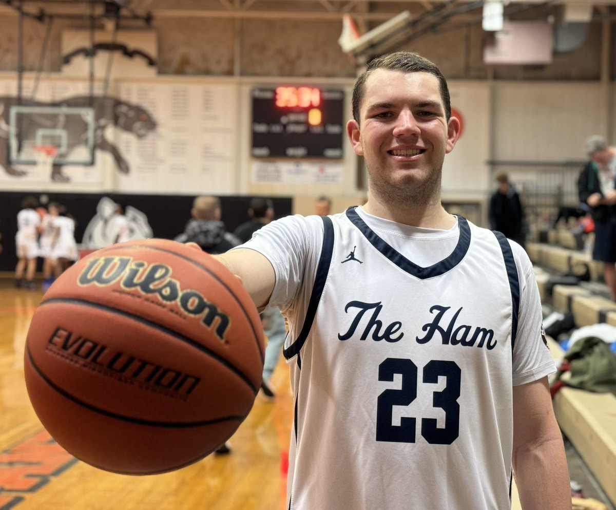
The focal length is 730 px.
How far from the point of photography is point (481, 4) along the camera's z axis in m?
9.27

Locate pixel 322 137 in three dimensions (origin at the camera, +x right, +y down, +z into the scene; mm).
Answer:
(257, -2143, 13242)

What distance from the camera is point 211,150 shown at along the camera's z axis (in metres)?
13.7

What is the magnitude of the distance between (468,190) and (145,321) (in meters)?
13.0

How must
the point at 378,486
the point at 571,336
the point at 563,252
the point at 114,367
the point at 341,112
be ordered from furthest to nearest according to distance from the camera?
the point at 341,112
the point at 563,252
the point at 571,336
the point at 378,486
the point at 114,367

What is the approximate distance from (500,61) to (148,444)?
1144 cm

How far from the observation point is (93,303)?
3.40 feet

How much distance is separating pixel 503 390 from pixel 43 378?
819 mm

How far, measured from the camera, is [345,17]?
1116cm

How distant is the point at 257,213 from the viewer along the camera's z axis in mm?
5641

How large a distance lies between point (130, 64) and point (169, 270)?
43.8 feet

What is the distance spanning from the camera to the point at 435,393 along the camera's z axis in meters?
1.31

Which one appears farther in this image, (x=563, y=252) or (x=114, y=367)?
(x=563, y=252)

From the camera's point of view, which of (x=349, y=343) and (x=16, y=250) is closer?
(x=349, y=343)

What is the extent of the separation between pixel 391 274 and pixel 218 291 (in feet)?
1.35

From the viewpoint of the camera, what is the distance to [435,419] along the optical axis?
51.6 inches

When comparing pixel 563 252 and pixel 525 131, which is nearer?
pixel 563 252

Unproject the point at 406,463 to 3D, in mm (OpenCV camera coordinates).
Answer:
(177, 372, 1298)

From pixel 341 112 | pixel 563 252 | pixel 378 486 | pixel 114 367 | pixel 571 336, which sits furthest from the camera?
pixel 341 112

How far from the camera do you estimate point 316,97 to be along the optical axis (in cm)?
1309

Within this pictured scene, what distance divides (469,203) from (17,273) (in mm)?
8286

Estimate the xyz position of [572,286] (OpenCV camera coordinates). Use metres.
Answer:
(2.65, 0.31, 7.28)

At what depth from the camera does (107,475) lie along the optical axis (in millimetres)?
3965
